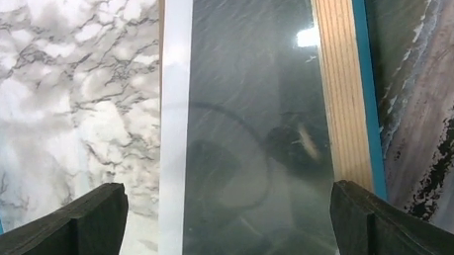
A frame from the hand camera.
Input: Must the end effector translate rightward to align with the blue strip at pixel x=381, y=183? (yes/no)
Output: Yes
